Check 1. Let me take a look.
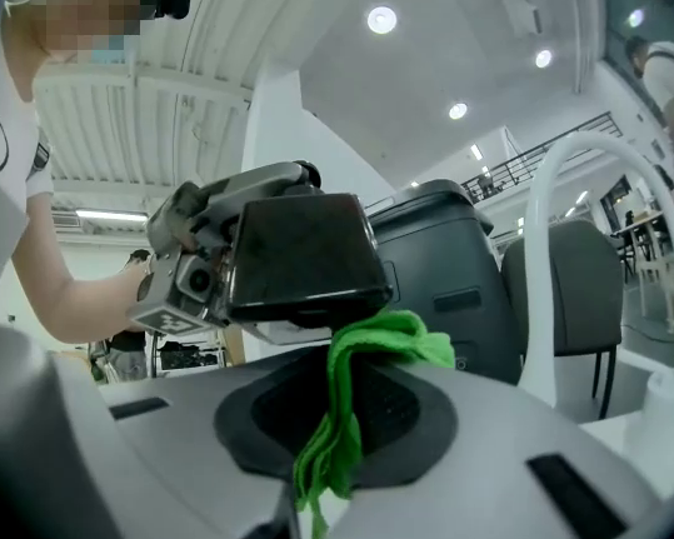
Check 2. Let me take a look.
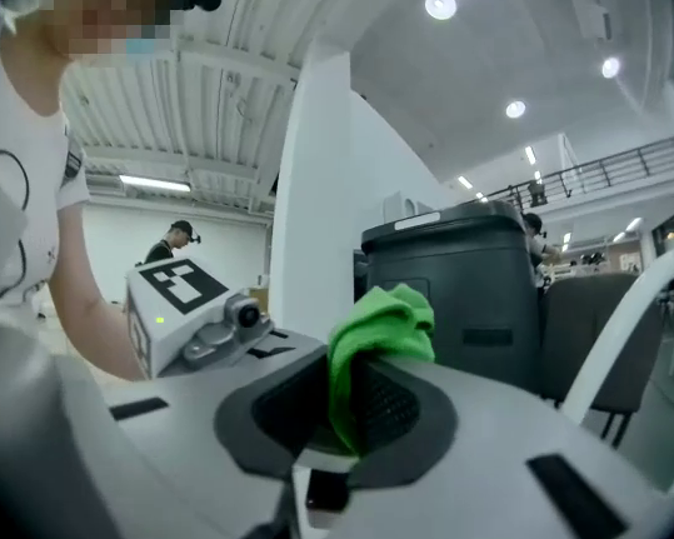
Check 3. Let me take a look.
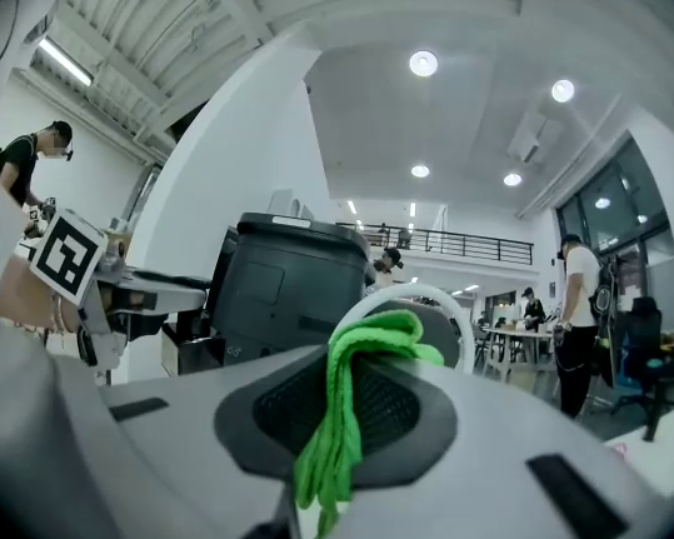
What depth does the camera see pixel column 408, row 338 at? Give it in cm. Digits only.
9
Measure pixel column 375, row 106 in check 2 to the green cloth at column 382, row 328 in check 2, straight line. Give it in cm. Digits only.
493
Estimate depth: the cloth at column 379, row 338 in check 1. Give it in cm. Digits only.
9
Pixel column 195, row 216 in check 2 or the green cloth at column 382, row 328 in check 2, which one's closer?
green cloth at column 382, row 328 in check 2
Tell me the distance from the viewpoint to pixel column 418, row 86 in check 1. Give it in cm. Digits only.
282
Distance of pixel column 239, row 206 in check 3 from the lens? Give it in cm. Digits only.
64
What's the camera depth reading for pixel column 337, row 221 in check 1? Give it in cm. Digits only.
8
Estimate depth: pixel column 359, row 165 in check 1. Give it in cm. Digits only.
262
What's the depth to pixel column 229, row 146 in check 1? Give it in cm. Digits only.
166
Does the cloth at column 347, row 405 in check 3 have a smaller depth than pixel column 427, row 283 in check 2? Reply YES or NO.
YES
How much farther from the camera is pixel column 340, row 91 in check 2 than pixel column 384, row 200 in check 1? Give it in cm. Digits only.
20
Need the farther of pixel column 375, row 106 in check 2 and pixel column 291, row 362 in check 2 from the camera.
pixel column 375, row 106 in check 2
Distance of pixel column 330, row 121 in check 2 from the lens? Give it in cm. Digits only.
64
